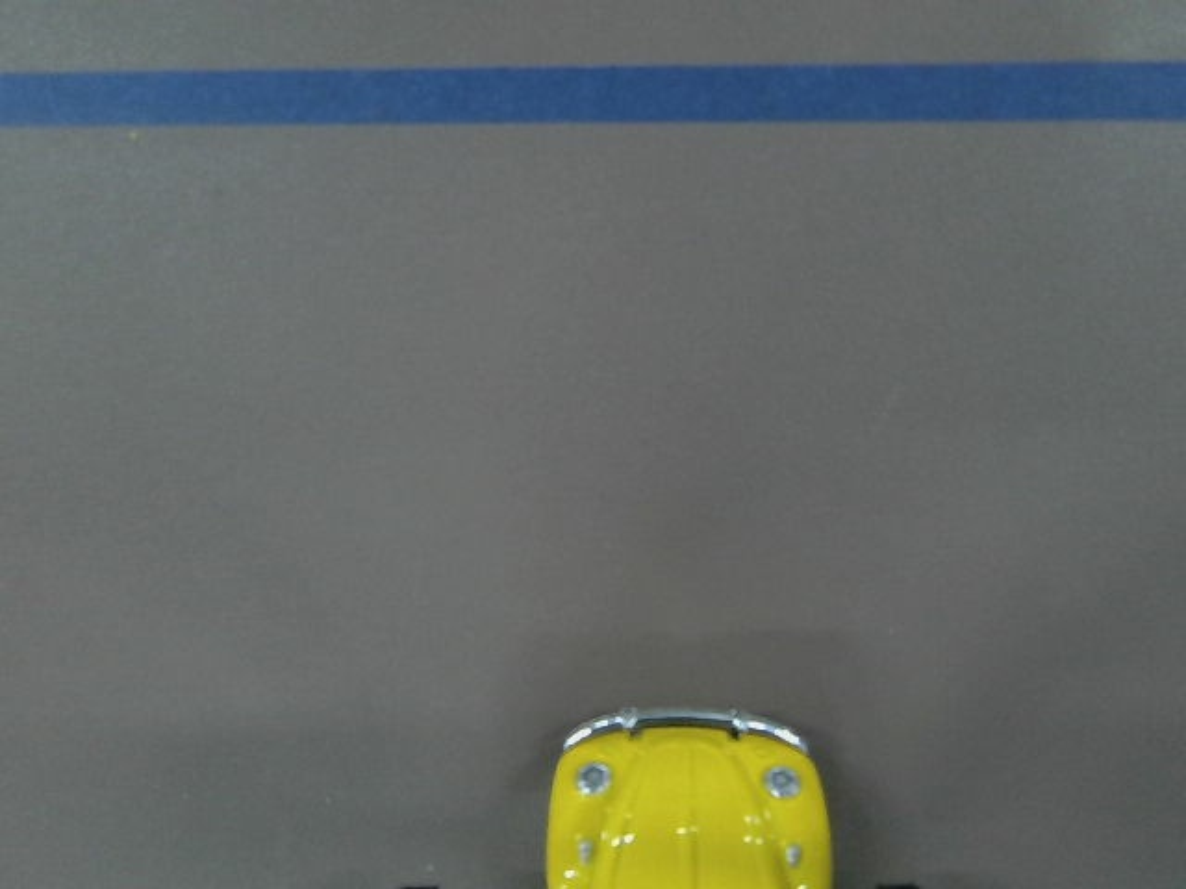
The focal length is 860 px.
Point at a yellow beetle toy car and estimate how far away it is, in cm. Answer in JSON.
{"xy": [669, 797], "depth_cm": 13.9}
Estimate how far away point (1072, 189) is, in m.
0.156
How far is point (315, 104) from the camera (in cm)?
16.1
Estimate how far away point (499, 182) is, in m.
0.160
